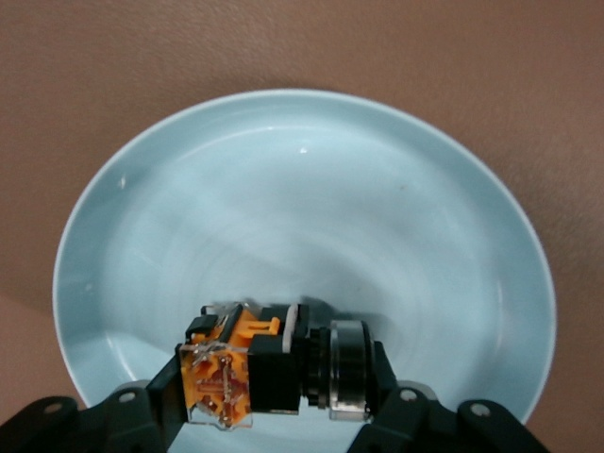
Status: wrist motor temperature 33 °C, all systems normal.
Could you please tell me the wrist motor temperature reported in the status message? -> 33 °C
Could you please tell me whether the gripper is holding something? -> Yes, it is.
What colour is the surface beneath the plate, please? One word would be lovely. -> Brown
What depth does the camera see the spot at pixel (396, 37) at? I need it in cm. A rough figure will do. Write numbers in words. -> Twelve centimetres.
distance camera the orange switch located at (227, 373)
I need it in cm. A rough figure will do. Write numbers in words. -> Twelve centimetres.
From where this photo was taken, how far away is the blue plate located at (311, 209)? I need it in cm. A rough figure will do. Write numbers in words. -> Fourteen centimetres.
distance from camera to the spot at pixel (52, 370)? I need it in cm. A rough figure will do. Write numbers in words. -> Eighteen centimetres.
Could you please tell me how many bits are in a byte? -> Eight bits
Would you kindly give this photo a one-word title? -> Grasp
